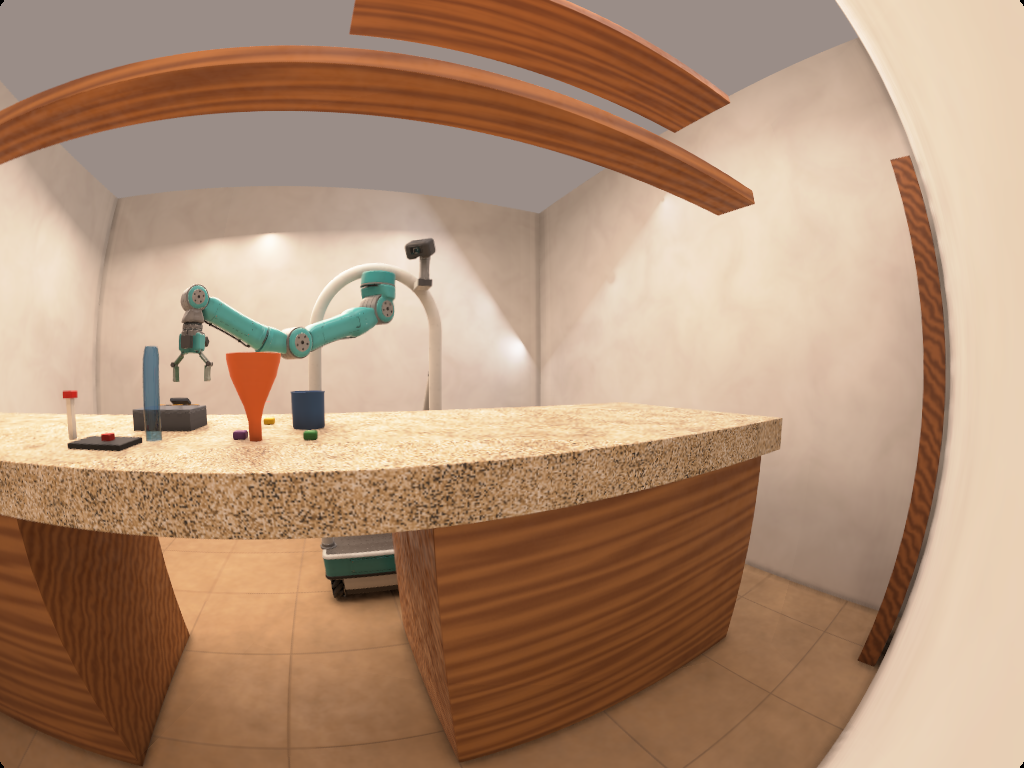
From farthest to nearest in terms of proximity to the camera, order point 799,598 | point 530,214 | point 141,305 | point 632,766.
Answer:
1. point 530,214
2. point 141,305
3. point 799,598
4. point 632,766

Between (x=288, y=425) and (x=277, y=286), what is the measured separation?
2345mm

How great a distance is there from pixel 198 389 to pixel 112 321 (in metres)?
1.109

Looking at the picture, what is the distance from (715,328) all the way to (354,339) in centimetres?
259.7

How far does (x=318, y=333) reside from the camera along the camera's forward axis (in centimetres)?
121.2

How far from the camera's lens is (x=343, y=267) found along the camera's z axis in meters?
2.844

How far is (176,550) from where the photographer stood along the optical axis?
1.446 m

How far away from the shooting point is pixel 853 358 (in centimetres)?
115.5

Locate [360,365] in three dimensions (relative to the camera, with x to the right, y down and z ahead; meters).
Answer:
(-1.227, -0.150, 2.941)

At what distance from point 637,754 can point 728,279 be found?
81.20 inches

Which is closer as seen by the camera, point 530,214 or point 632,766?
point 632,766

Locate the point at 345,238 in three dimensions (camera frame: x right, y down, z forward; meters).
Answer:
(-1.387, -1.212, 2.834)

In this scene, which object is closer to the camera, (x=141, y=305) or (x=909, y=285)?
(x=909, y=285)

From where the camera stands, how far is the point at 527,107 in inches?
25.76

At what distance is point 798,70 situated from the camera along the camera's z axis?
107.4cm

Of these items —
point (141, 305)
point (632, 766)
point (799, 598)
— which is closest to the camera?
point (632, 766)

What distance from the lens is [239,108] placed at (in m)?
0.505

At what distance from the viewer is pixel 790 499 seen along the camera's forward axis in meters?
1.421

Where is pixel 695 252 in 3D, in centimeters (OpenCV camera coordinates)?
(105.3, -75.5, 194.3)

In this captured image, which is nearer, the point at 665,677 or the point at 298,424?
the point at 298,424

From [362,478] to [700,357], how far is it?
1.953 m

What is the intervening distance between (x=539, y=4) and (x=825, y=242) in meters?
1.482

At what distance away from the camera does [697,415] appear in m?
1.136
